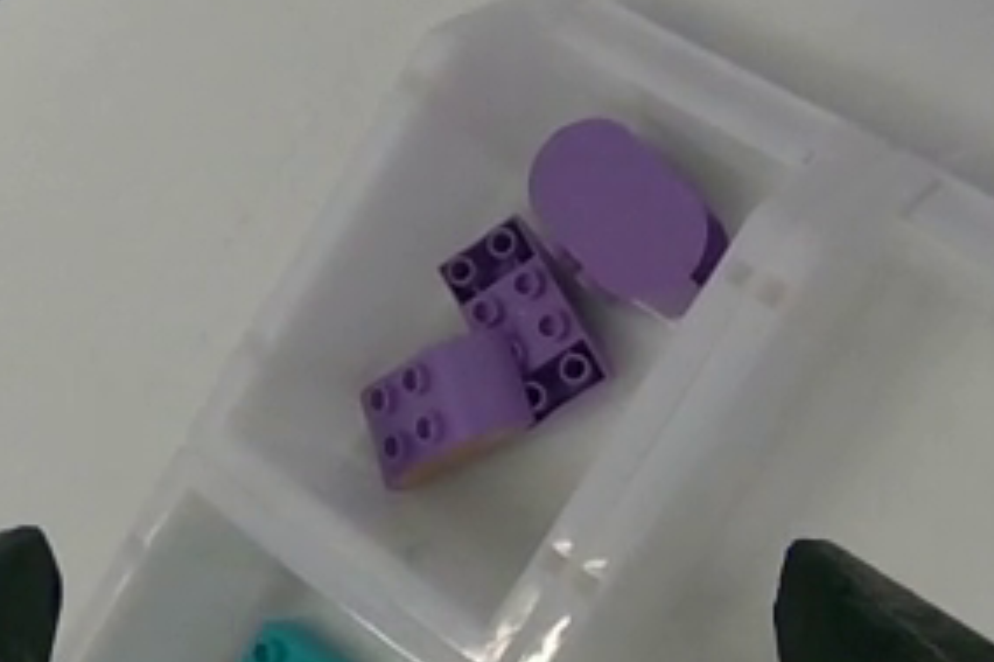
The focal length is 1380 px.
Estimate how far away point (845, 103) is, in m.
0.416
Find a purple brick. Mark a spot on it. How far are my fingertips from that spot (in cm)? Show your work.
Where the fingertips would meet: at (408, 569), depth ≈ 14.9 cm
Purple brick: at (449, 404), depth ≈ 41.9 cm
Ahead = object depth - fingertip depth = 41.9 - 14.9 = 27.0 cm
Right of the fingertips ≈ 0.3 cm
Down from the fingertips ≈ -1.7 cm
Straight-line distance = sqrt(ahead^2 + right^2 + down^2) = sqrt(27.0^2 + 0.3^2 + (-1.7)^2) = 27.1 cm
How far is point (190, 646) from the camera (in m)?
0.442
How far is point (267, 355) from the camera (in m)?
0.400
